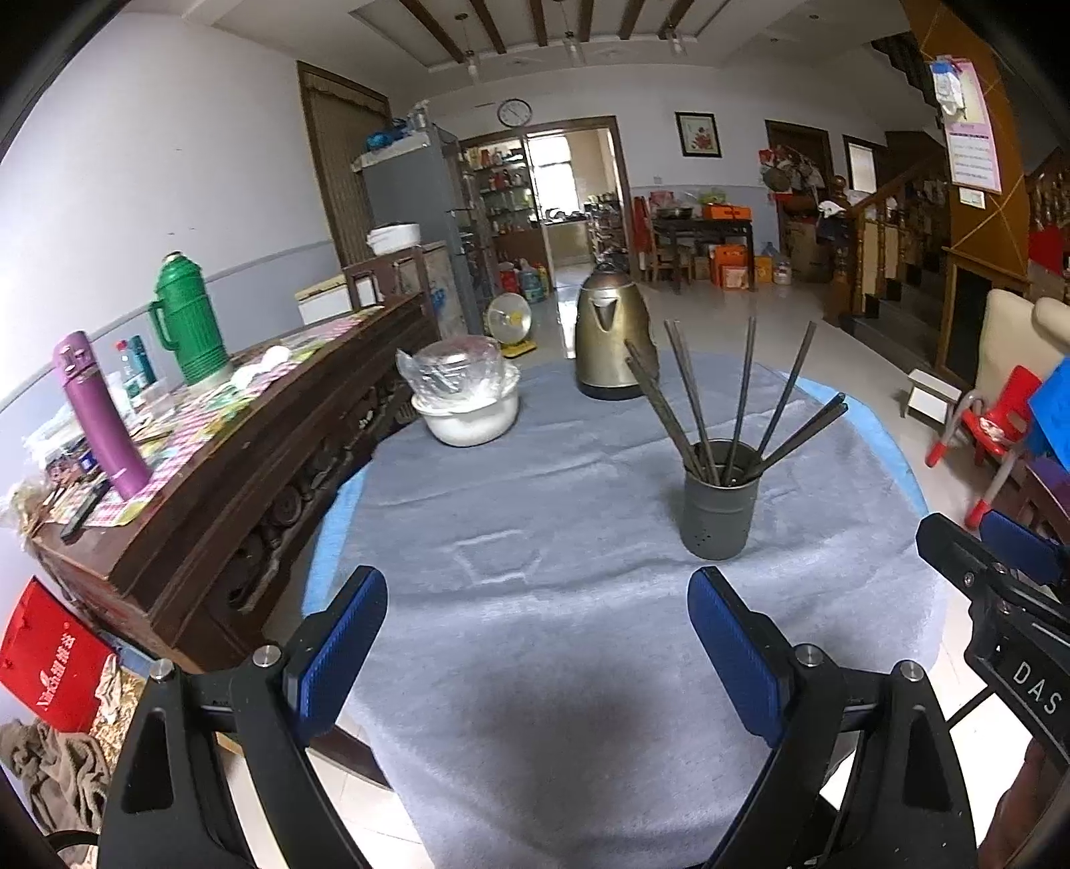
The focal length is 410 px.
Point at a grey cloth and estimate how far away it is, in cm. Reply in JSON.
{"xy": [544, 710], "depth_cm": 29.1}
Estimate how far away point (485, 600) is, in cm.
39.9
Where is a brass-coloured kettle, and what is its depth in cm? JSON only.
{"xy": [610, 312], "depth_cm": 62.9}
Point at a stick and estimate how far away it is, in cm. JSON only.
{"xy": [707, 450], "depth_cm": 36.6}
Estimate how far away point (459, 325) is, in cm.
263.5
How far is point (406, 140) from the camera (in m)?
2.17
